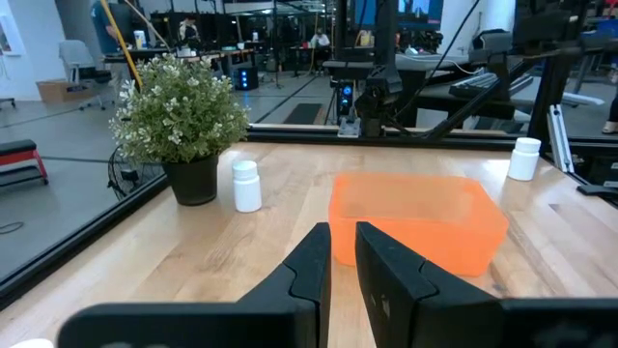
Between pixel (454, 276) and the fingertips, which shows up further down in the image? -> Pixel (454, 276).
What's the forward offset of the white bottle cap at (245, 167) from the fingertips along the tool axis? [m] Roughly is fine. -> Roughly 0.32 m.
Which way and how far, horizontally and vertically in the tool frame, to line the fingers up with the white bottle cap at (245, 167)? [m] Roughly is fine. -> 0.10 m to the left; 0.08 m down.
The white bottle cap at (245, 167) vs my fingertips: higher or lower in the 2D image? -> Higher.
